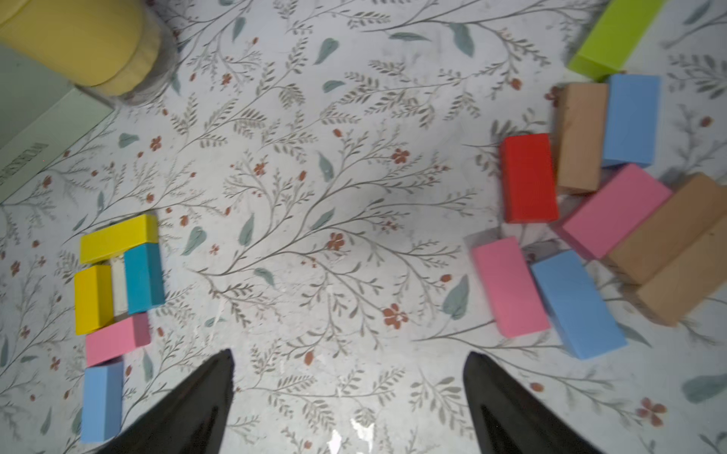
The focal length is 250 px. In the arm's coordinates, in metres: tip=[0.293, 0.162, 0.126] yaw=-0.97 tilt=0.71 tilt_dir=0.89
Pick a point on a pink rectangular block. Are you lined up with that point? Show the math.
Pink rectangular block: at (125, 336)
Going straight down, the gripper lands at: (388, 321)
Offset right in the picture ≈ -0.251 m
Offset up in the picture ≈ -0.022 m
Picture right, in the arm's axes = (cos(yaw), sin(yaw)) = (cos(-0.97), sin(-0.97)) = (0.565, -0.825)
Picture up, in the arm's axes = (-sin(yaw), cos(yaw)) = (0.825, 0.565)
Move = offset right * picture right + offset up * picture up = -0.251 * (0.565, -0.825) + (-0.022) * (0.825, 0.565) = (-0.160, 0.195) m
New position = tip + move = (0.293, 0.162) + (-0.160, 0.195) = (0.133, 0.357) m
Length of the move = sqrt((-0.160)^2 + 0.195^2) = 0.252 m
Lined up (within 0.02 m)? 0.252 >= 0.02, so no
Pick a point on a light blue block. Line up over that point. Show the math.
Light blue block: at (581, 319)
Going straight down, the gripper lands at: (388, 321)
Offset right in the picture ≈ 0.126 m
Offset up in the picture ≈ 0.008 m
Picture right, in the arm's axes = (cos(yaw), sin(yaw)) = (cos(-0.97), sin(-0.97)) = (0.565, -0.825)
Picture up, in the arm's axes = (-sin(yaw), cos(yaw)) = (0.825, 0.565)
Move = offset right * picture right + offset up * picture up = 0.126 * (0.565, -0.825) + 0.008 * (0.825, 0.565) = (0.078, -0.099) m
New position = tip + move = (0.293, 0.162) + (0.078, -0.099) = (0.371, 0.063) m
Length of the move = sqrt(0.078^2 + (-0.099)^2) = 0.126 m
Lined up already (within 0.02 m)? 0.126 >= 0.02, so no
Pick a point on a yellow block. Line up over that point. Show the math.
Yellow block: at (107, 243)
Going straight down, the gripper lands at: (388, 321)
Offset right in the picture ≈ -0.293 m
Offset up in the picture ≈ 0.063 m
Picture right, in the arm's axes = (cos(yaw), sin(yaw)) = (cos(-0.97), sin(-0.97)) = (0.565, -0.825)
Picture up, in the arm's axes = (-sin(yaw), cos(yaw)) = (0.825, 0.565)
Move = offset right * picture right + offset up * picture up = -0.293 * (0.565, -0.825) + 0.063 * (0.825, 0.565) = (-0.114, 0.277) m
New position = tip + move = (0.293, 0.162) + (-0.114, 0.277) = (0.179, 0.439) m
Length of the move = sqrt((-0.114)^2 + 0.277^2) = 0.300 m
Lined up already (within 0.02 m)? 0.300 >= 0.02, so no
